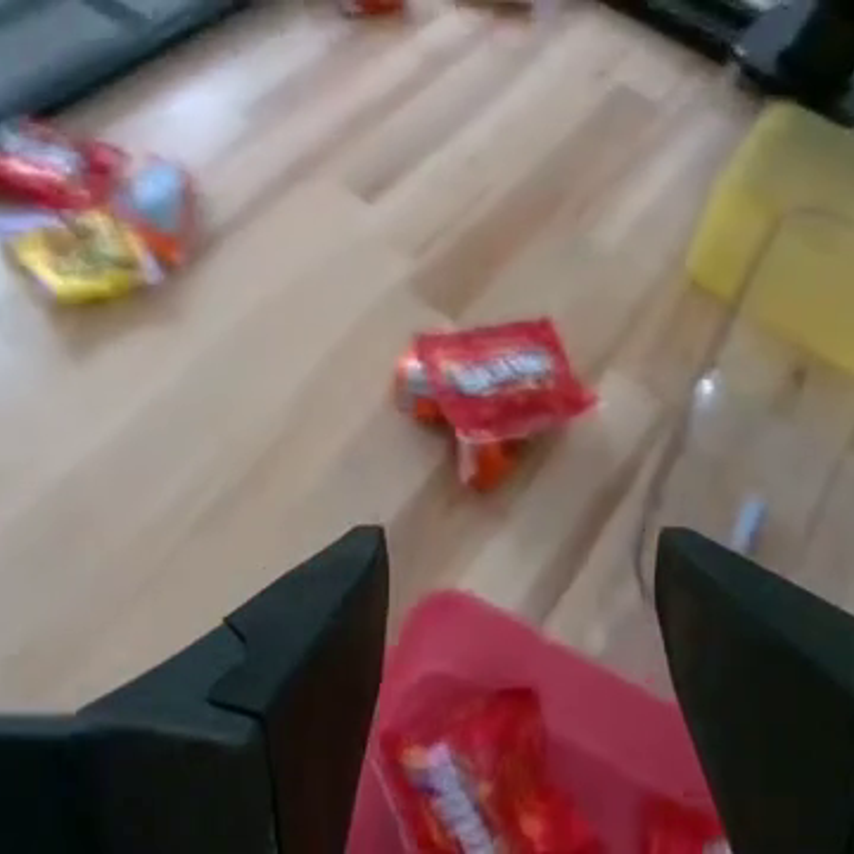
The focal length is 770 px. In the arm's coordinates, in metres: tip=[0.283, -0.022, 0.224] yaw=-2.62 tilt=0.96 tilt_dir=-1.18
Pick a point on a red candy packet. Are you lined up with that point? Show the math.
Red candy packet: at (480, 802)
Where the gripper would land if lowered straight down: (379, 811)
Offset right in the image: about 0.038 m
Offset up in the image: about 0.001 m
Image right, in the arm's axes = (cos(yaw), sin(yaw)) = (cos(-2.62), sin(-2.62)) = (-0.867, -0.498)
Image up, in the arm's axes = (-sin(yaw), cos(yaw)) = (0.498, -0.867)
Move = offset right * image right + offset up * image up = 0.038 * (-0.867, -0.498) + 0.001 * (0.498, -0.867) = (-0.032, -0.020) m
Target = tip + move = (0.283, -0.022) + (-0.032, -0.020) = (0.251, -0.042) m
Distance to move = sqrt((-0.032)^2 + (-0.020)^2) = 0.038 m
Lined up (within 0.02 m)? 0.038 >= 0.02, so no
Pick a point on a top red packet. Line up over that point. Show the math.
Top red packet: at (511, 392)
Where the gripper would land if lowered straight down: (379, 811)
Offset right in the image: about 0.051 m
Offset up in the image: about 0.185 m
Image right, in the arm's axes = (cos(yaw), sin(yaw)) = (cos(-2.62), sin(-2.62)) = (-0.867, -0.498)
Image up, in the arm's axes = (-sin(yaw), cos(yaw)) = (0.498, -0.867)
Move = offset right * image right + offset up * image up = 0.051 * (-0.867, -0.498) + 0.185 * (0.498, -0.867) = (0.048, -0.186) m
Target = tip + move = (0.283, -0.022) + (0.048, -0.186) = (0.331, -0.208) m
Distance to move = sqrt(0.048^2 + (-0.186)^2) = 0.192 m
Lined up before moving (within 0.02 m)? 0.192 >= 0.02, so no
